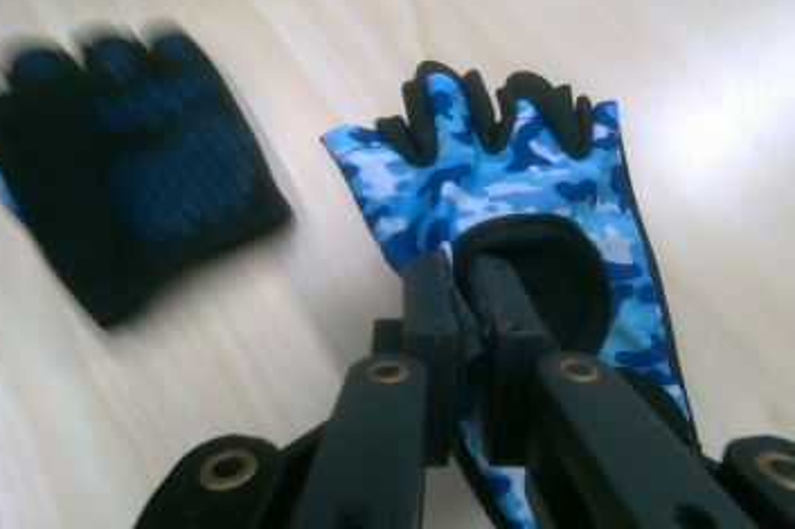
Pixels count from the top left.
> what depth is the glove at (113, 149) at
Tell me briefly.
The glove at (113, 149) has a depth from the camera of 17.5 centimetres.
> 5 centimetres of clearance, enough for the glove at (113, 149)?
no
